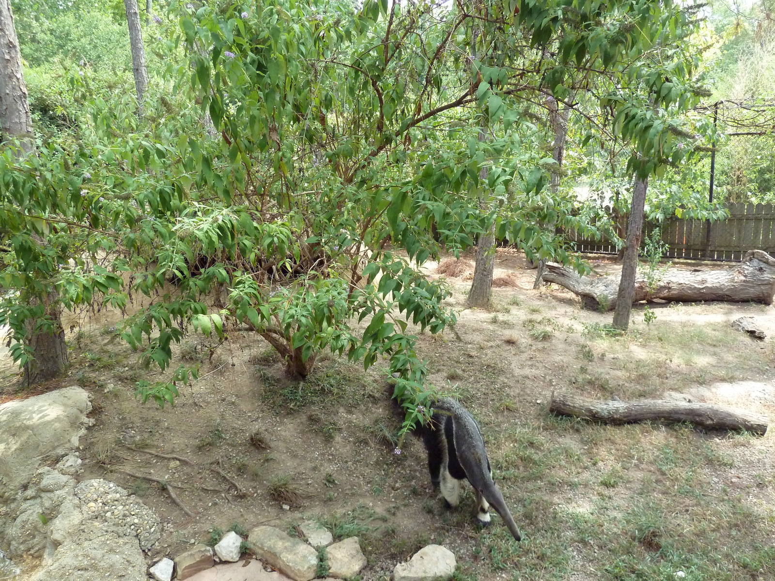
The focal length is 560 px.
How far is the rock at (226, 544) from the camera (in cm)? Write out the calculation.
Edges: (231, 530), (231, 562)
Actual size ≈ 15.5 cm
Size in pixels = 562 − 530 = 32 px
Distance = focal length × actual size / size in pixels = 560 × 15.5 / 32 = 271.2 cm
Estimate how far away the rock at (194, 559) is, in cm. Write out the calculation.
Edges: (175, 569), (213, 552)
Actual size ≈ 19.9 cm
Size in pixels = √((213 − 175)² + (569 − 552)²) = 42 px
Distance = focal length × actual size / size in pixels = 560 × 19.9 / 42 = 265.3 cm
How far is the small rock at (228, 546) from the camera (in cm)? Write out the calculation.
Edges: (231, 531), (231, 562)
Actual size ≈ 15.5 cm
Size in pixels = 562 − 531 = 31 px
Distance = focal length × actual size / size in pixels = 560 × 15.5 / 31 = 280.0 cm
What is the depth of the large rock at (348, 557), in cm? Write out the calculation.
Edges: (328, 573), (366, 558)
Actual size ≈ 19.1 cm
Size in pixels = √((366 − 328)² + (573 − 558)²) = 41 px
Distance = focal length × actual size / size in pixels = 560 × 19.1 / 41 = 260.9 cm
